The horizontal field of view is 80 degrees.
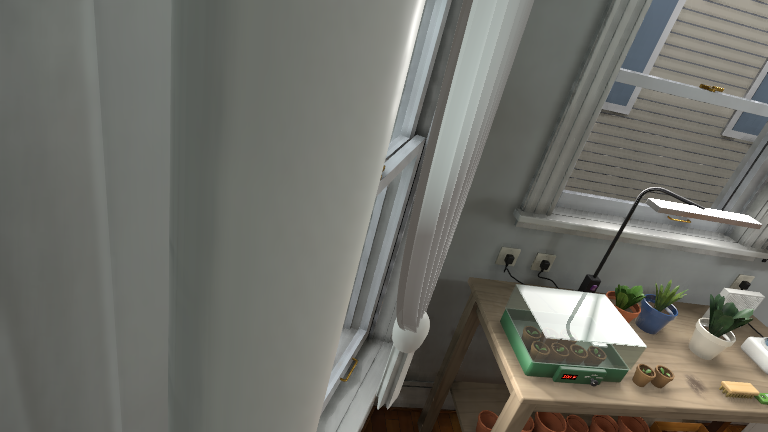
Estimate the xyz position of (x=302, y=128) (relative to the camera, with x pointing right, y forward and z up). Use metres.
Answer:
(-0.021, 0.119, 0.023)

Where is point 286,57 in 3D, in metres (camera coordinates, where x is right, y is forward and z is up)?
(-0.023, 0.109, 0.038)

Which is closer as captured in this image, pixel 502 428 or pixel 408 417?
pixel 502 428

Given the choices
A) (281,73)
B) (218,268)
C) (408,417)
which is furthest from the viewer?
(408,417)

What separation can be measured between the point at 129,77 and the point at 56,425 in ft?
0.518

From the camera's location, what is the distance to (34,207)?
0.159 meters

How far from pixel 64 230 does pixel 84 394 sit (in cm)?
9.8

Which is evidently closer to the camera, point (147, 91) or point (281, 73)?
point (281, 73)

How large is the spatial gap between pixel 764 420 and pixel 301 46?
7.024ft

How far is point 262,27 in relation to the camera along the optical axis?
0.349ft

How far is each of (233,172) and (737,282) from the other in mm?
2548

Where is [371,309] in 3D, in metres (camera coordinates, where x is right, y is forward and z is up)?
(-0.044, 1.623, -0.330)

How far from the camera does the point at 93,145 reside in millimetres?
199

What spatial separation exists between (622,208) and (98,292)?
197.9 centimetres

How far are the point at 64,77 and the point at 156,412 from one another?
26.8 cm

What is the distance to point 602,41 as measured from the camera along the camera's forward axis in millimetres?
1418

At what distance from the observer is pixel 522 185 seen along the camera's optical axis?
5.514 ft

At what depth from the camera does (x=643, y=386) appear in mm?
1465

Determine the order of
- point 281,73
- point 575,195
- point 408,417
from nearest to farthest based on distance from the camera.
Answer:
point 281,73, point 575,195, point 408,417

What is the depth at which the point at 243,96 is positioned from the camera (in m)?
0.114

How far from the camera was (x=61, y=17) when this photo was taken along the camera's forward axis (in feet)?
0.521

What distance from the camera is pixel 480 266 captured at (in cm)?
185.2
